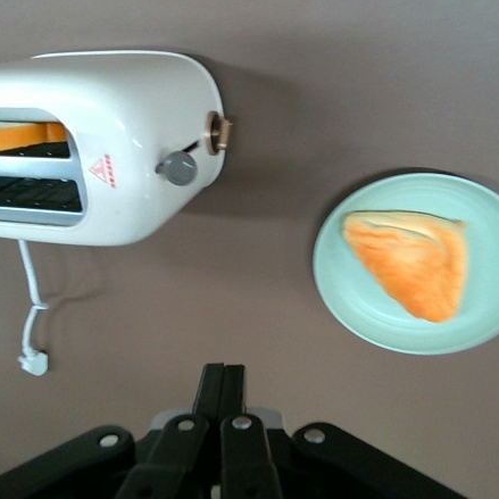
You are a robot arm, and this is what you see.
Suppose this picture is shown in a mirrored, selfie-style preview. Does the triangular orange pastry located at (413, 260) appear on the left or right side of the cream-white toaster located at (69, 146)? Return JSON.
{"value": "left"}

If someone viewed this photo upside down, would the cream-white toaster located at (69, 146) look higher than the triangular orange pastry located at (413, 260) to them? Return JSON.
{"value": "no"}

From the camera, which is not to the left of the other, the cream-white toaster located at (69, 146) or the triangular orange pastry located at (413, 260)? Return JSON.
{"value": "the triangular orange pastry"}

Hauling the brown lever located at (219, 133) over to the red triangle sticker located at (104, 169), which side of the brown lever located at (219, 133) is the trailing side, right or left? Return JSON.
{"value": "right"}

With equal real widths, which would appear wider in the image: the plug located at (33, 363) or the cream-white toaster located at (69, 146)? Return JSON.
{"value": "the cream-white toaster"}

Suppose a cable pulls the plug located at (33, 363) and the triangular orange pastry located at (413, 260) toward the lens at the same speed. Does the plug located at (33, 363) arrive first? Return JSON.
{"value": "no"}

